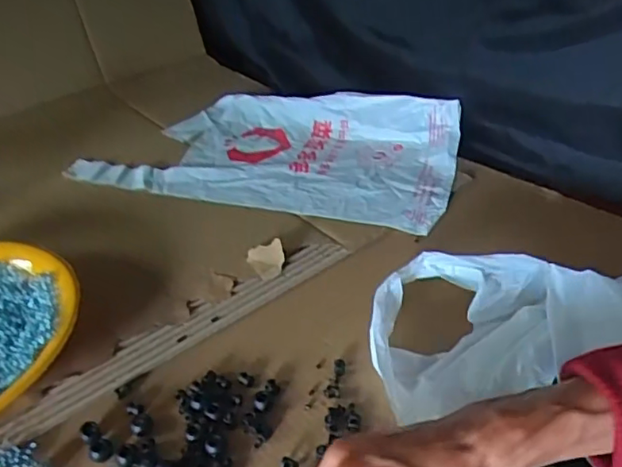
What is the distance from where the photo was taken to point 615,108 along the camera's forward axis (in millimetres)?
574

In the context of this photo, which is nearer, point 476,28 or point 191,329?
point 191,329

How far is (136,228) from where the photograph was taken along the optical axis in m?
0.63

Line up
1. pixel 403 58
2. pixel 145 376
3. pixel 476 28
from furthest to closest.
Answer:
pixel 403 58 → pixel 476 28 → pixel 145 376

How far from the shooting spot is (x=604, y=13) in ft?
1.80

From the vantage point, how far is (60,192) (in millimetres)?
684

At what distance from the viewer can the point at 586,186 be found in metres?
0.62

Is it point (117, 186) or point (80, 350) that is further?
point (117, 186)

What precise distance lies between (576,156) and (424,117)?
18.4 centimetres

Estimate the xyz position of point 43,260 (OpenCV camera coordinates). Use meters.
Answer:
(-0.248, 0.025, 0.535)

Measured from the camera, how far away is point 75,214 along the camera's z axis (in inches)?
25.35

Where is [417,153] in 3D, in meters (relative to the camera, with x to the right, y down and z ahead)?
(0.131, -0.098, 0.708)

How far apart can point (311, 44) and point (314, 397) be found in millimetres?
593

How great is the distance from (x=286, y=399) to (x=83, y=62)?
2.395 ft

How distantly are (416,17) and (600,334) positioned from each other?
1.449 feet

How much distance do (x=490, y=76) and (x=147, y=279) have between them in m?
0.43

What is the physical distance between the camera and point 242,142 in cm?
77.1

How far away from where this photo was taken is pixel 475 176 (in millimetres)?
667

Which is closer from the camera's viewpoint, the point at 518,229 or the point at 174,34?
the point at 518,229

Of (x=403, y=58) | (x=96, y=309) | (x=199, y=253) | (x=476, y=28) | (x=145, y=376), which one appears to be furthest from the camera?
(x=403, y=58)

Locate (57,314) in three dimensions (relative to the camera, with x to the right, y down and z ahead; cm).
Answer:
(-20.7, 6.6, 47.2)

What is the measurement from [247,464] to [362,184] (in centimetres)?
35.6

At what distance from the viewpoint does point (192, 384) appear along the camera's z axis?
0.45 meters
